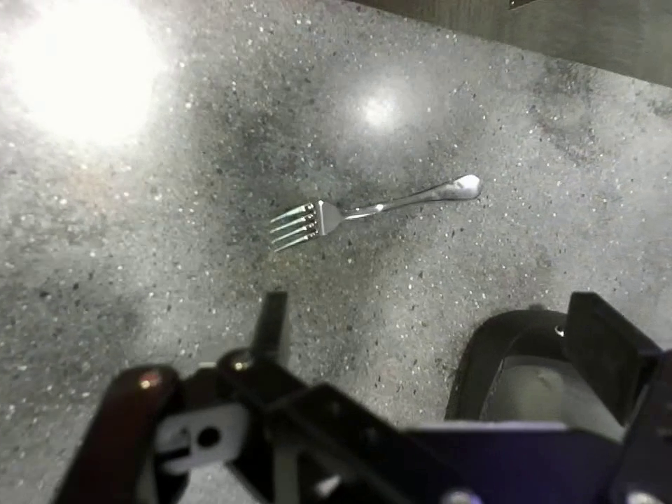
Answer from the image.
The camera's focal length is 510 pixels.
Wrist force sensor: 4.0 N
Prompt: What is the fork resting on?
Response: The fork is resting on a grey speckled surface.

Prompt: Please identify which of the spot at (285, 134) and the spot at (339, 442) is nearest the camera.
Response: The spot at (339, 442).

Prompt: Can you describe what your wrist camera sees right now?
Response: A shiny metal fork lies on a grey speckled surface, with bright light reflecting off the surface nearby. My dark gripper is at the bottom of the view, and part of a black-rimmed object shows at the lower right.

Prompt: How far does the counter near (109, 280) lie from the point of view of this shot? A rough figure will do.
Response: 11 in.

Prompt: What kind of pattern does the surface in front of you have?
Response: Small light and dark speckles

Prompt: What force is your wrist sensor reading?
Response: 4.0 N

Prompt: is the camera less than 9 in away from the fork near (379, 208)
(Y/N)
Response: N.

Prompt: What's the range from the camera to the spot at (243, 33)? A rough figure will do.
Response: 12 in.

